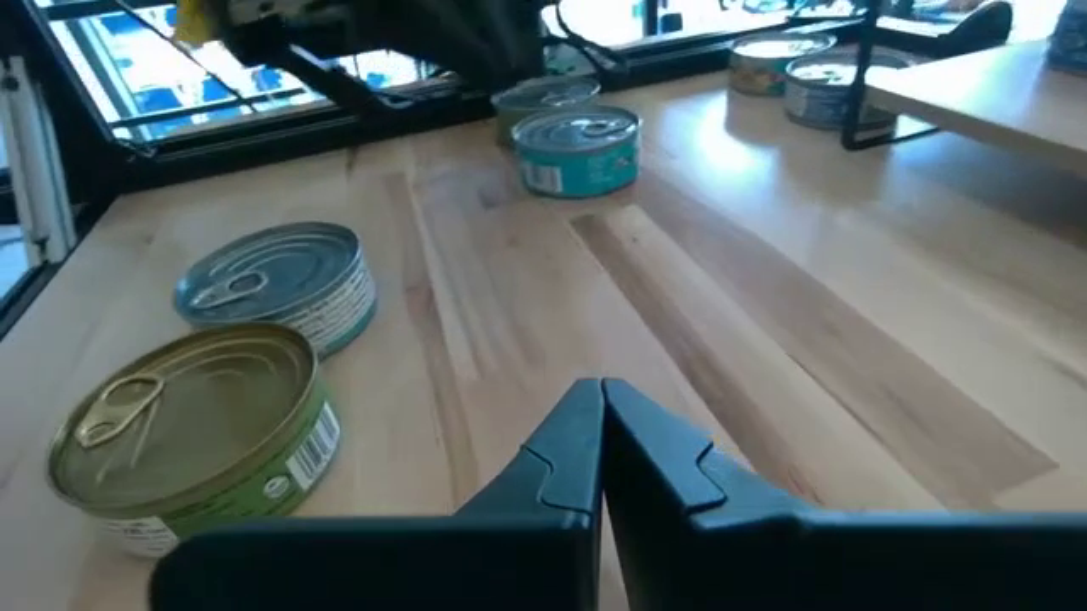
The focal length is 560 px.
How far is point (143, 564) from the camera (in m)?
0.179
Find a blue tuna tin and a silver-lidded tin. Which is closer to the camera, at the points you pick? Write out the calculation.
Blue tuna tin: pixel (821, 75), depth: about 40.8 cm
Silver-lidded tin: pixel (284, 277), depth: about 25.5 cm
Depths: 25.5 < 40.8
Closer to the camera: silver-lidded tin
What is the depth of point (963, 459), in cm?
17.9
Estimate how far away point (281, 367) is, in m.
0.207
